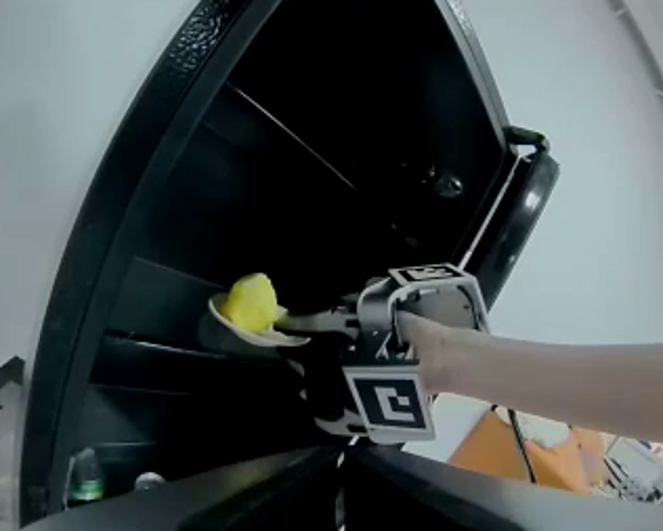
**Please estimate how far the spot at pixel (561, 47) lies from the spot at pixel (309, 322). Answer in cm.**
approx. 158.8 cm

**At which pixel can you see the dark open fridge, and how far away, in cm? Don't guess: give "NOT_FOUND" if it isn't shown.**
(147, 173), 14.8 cm

**Tell me how far into the scene the spot at pixel (131, 458) sits, measured from the camera. Answer in cm.**
approx. 51.7 cm

